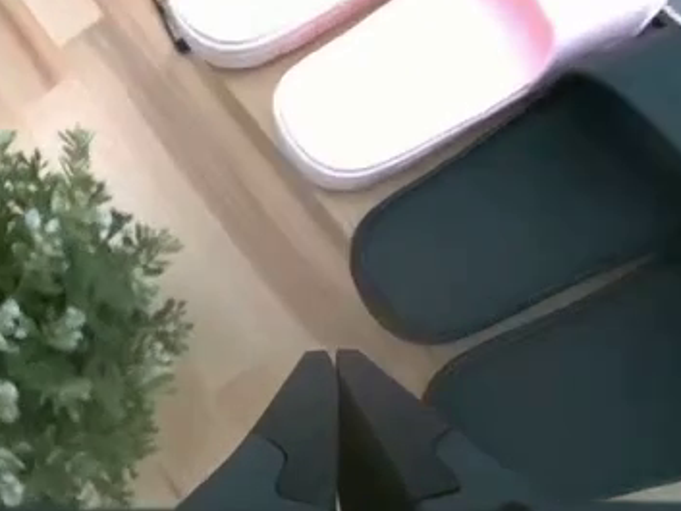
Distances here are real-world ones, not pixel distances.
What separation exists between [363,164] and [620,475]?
181mm

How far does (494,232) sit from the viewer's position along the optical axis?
1.016ft

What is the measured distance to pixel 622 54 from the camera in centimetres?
30.1

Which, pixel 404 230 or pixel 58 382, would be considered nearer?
pixel 58 382

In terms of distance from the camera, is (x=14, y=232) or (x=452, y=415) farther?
(x=452, y=415)

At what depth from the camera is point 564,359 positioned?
0.957ft

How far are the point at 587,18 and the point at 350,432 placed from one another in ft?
0.95

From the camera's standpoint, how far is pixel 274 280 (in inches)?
15.02

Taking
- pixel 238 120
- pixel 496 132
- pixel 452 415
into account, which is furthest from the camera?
pixel 238 120

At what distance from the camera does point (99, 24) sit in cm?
43.8

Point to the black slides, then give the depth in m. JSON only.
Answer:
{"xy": [612, 164], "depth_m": 0.313}

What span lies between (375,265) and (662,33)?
174mm

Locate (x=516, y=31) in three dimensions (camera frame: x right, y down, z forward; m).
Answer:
(0.089, -0.114, 0.333)

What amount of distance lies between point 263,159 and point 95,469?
24.2 centimetres

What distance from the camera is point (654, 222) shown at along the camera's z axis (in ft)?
0.99

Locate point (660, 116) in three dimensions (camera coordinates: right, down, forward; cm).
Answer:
(13.5, -5.9, 28.1)

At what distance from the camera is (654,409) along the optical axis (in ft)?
0.94

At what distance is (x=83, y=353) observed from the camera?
0.719ft
